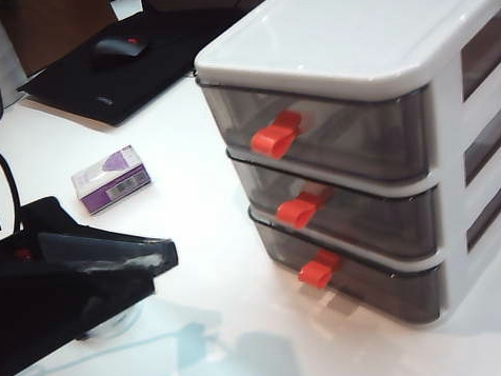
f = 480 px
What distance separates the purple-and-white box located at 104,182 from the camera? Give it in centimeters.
About 48.7 cm
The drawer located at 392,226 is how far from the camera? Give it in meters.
About 0.236 m
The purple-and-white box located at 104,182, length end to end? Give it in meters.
About 0.072 m
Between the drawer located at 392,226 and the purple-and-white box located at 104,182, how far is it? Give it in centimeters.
About 32.2 cm
